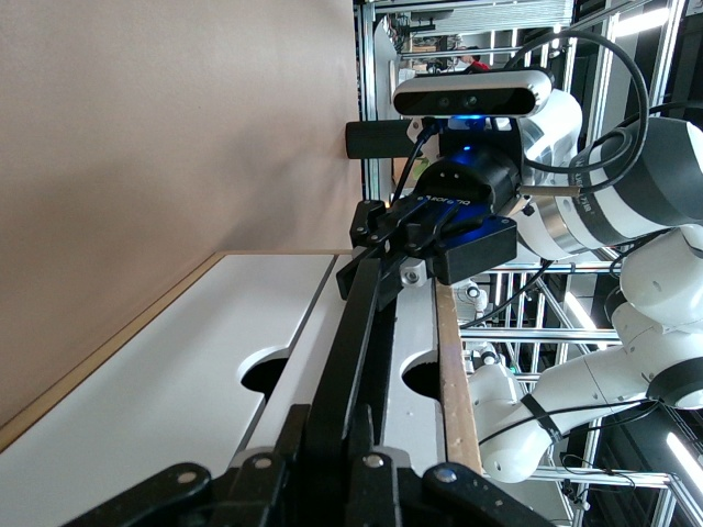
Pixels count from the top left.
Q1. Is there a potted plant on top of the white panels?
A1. No, there isn't.

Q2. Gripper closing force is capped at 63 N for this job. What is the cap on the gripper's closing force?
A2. The closing force is capped at 63 N.

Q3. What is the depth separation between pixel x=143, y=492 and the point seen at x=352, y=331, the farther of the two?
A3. 8.3 centimetres

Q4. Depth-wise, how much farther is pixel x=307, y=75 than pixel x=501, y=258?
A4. 43.5 centimetres

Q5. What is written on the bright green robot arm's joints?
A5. The robot arm is white and grey, not green.

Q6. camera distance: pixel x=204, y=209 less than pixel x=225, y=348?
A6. nope

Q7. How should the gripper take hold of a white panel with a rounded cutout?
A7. Hook a finger into the rounded cutout and pull gently, keeping clear of the wooden edge.

